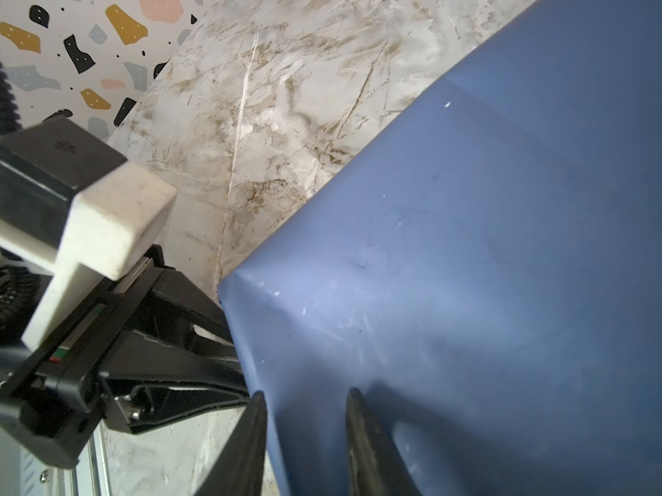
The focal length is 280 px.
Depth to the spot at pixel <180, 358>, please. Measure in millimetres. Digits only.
131
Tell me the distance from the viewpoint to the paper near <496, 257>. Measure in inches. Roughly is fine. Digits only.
4
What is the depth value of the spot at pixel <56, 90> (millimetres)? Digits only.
398
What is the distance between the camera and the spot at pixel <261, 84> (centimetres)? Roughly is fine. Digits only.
30
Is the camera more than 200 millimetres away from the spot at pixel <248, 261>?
No.
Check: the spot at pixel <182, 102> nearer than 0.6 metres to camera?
Yes.
